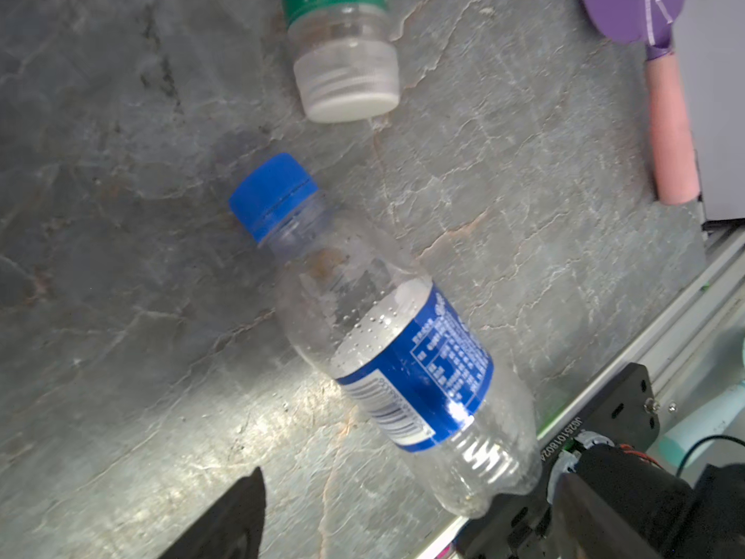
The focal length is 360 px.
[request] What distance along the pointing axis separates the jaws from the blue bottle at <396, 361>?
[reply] 1.4 inches.
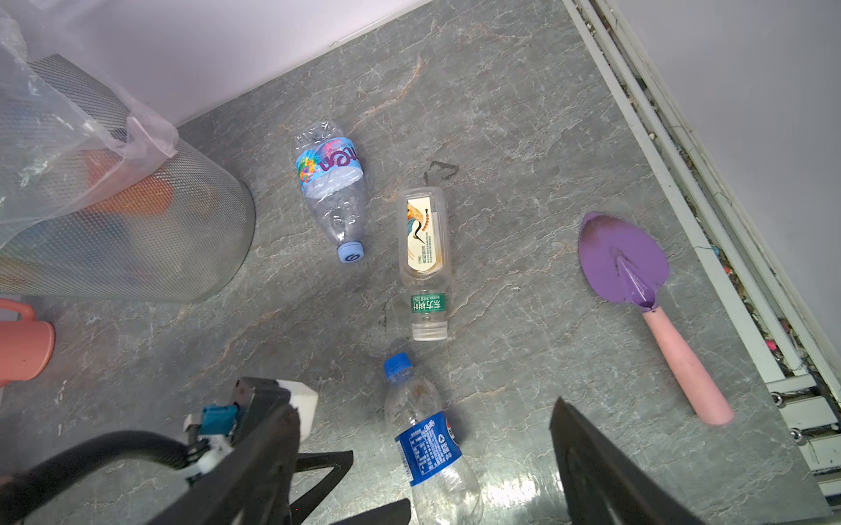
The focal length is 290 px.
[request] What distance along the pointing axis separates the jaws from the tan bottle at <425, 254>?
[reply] 9.1 inches.
